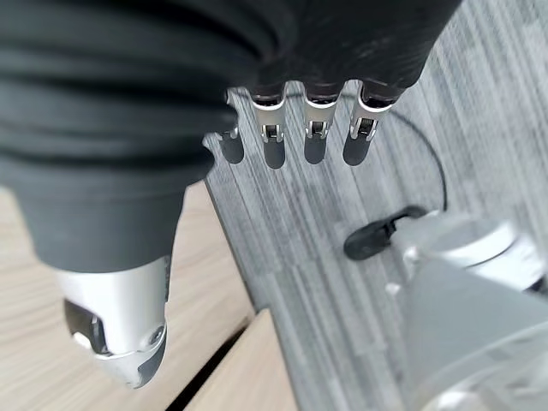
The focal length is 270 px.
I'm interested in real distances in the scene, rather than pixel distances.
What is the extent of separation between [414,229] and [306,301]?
1.082 feet

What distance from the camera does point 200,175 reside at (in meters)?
0.064

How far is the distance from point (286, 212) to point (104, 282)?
587mm

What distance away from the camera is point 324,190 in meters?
0.611

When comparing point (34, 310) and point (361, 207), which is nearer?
point (34, 310)

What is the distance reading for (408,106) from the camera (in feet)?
1.793

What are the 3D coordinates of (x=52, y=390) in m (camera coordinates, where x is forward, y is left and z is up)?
(0.241, 0.189, -0.156)

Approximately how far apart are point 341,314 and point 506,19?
0.683 meters

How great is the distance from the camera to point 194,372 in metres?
0.410

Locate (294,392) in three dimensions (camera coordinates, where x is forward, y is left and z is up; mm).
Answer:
(702, -90, -454)

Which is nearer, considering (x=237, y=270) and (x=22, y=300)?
(x=22, y=300)

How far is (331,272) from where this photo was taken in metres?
0.634

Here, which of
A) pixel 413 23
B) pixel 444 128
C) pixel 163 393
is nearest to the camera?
pixel 413 23

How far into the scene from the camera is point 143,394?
31.6 centimetres

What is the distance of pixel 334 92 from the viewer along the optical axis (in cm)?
12.2

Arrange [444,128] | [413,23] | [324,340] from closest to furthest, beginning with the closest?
[413,23] → [444,128] → [324,340]

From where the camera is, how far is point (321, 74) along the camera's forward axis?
0.081 meters

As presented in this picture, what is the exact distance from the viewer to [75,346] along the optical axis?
26.4 cm

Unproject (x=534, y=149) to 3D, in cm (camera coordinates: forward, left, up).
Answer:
(50.5, -52.7, 13.4)

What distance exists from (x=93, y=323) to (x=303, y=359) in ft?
2.356

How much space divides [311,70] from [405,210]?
579 mm

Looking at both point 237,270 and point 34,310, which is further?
point 237,270

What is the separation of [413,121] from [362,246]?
0.913 feet
